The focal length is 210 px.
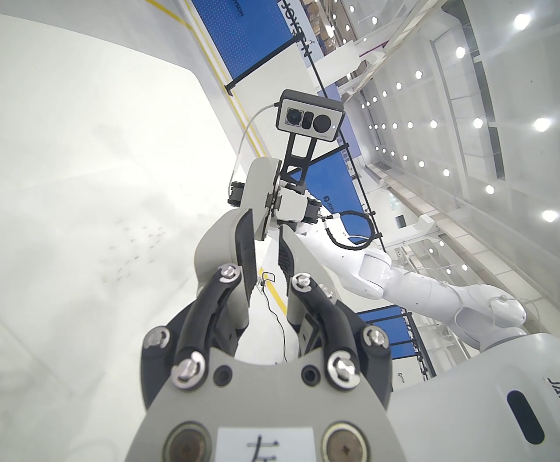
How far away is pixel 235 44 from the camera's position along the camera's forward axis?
254.0 centimetres

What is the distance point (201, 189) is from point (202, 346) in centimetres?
45.4

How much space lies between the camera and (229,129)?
8.577 feet

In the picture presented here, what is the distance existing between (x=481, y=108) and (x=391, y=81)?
8.346ft

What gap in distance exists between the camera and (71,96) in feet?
0.870

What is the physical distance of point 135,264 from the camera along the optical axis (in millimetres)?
285

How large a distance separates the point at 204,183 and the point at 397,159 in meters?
7.502

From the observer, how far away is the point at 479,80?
3339mm

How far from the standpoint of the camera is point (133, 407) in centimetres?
22.7

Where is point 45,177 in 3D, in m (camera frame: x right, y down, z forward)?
(-0.255, -0.060, 0.216)

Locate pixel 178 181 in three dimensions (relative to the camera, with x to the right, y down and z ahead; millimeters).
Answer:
(-188, -98, 414)

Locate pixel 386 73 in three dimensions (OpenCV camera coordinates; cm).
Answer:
(305.5, -423.3, 535.4)

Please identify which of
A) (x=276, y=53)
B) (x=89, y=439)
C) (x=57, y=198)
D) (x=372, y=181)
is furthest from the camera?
(x=372, y=181)

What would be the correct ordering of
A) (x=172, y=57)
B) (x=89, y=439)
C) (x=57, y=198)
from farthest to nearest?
1. (x=172, y=57)
2. (x=57, y=198)
3. (x=89, y=439)

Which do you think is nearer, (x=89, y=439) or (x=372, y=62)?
(x=89, y=439)

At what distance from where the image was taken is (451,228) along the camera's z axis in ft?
16.219

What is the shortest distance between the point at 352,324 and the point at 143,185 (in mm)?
369

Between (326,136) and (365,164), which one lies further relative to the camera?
(365,164)

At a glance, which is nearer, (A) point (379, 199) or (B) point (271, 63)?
(B) point (271, 63)

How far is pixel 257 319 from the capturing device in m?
1.685

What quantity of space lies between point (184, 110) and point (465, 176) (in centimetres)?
608.7

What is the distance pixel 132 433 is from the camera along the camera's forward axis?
0.707 ft

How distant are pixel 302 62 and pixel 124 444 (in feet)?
10.721
